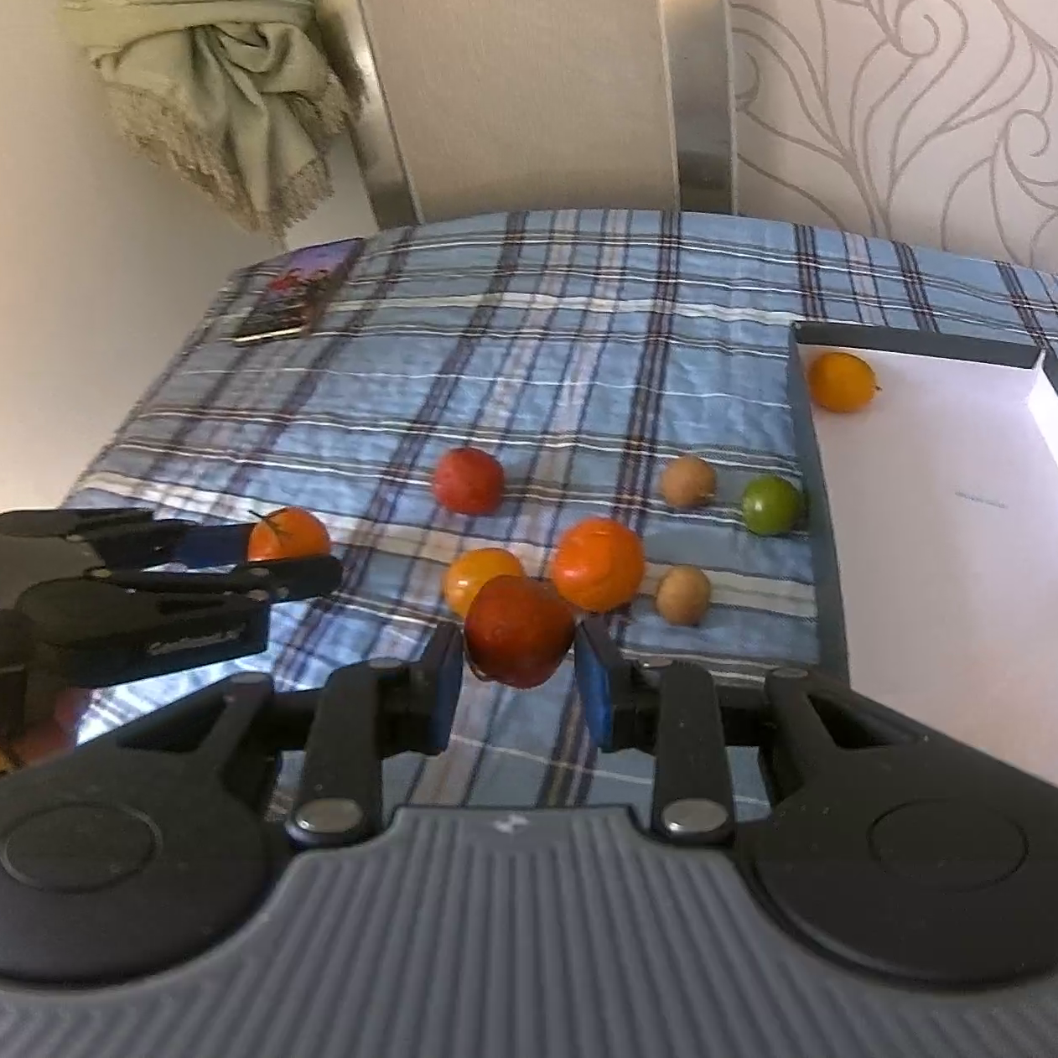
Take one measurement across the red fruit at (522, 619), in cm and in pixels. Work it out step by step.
Physical size ≈ 2.6 cm
Endpoints: (499, 684), (536, 580)
Size in the image = sqrt((536 - 499)^2 + (684 - 580)^2) = 110 px
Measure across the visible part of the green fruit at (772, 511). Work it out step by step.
Physical size ≈ 2.7 cm
Endpoints: (772, 474), (772, 536)
Size in the image = 536 - 474 = 62 px
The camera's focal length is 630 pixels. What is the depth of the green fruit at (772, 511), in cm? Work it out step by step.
Distance = focal length * physical size / size in the image = 630 * 2.7 / 62 = 27.4 cm
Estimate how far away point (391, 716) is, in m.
0.087
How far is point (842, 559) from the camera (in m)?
0.246
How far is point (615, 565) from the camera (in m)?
0.239
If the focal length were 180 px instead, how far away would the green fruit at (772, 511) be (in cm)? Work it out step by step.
Distance = focal length * physical size / size in the image = 180 * 2.7 / 62 = 7.8 cm
